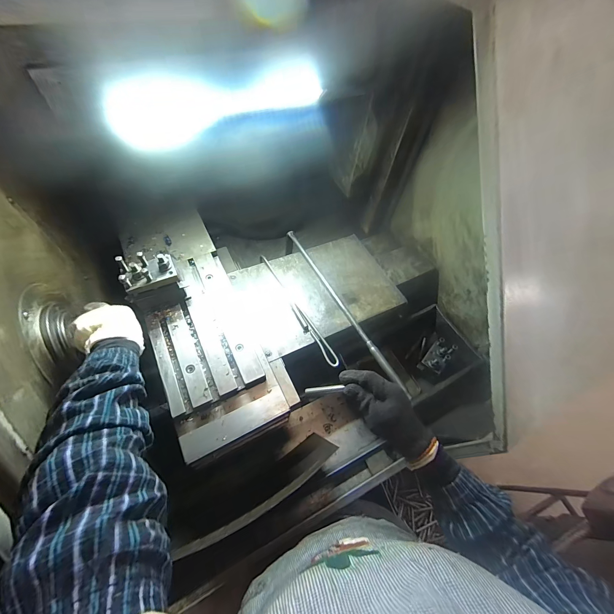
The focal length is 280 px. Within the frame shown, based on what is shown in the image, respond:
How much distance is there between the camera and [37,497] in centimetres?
21.6

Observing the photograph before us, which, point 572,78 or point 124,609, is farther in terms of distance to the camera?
point 572,78

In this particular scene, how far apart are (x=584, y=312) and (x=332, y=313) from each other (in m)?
1.200

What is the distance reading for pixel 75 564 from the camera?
0.590 feet

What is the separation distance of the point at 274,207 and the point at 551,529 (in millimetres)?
1680

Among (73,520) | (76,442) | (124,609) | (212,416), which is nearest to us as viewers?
(124,609)

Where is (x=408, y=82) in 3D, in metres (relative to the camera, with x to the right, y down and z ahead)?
(0.250, -0.552, 0.698)

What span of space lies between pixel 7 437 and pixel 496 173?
0.547 m

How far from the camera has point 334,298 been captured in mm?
782

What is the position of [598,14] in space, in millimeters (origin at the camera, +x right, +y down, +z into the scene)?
(284, -285, 276)

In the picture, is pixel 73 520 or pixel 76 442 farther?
pixel 76 442

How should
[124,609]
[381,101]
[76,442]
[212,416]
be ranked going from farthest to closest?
[381,101], [212,416], [76,442], [124,609]

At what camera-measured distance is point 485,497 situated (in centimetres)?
36.7

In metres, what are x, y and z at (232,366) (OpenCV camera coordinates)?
(-0.152, 0.122, 0.579)

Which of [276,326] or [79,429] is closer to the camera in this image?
[79,429]

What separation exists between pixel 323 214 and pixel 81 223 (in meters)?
0.773

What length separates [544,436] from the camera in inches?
61.95

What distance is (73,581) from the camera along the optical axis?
0.175 m

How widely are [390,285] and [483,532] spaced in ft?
1.932

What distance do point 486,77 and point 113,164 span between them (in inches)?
33.16

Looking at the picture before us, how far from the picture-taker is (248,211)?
1.161m

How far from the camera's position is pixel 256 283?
2.547ft

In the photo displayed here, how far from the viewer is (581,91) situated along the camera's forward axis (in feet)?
1.001
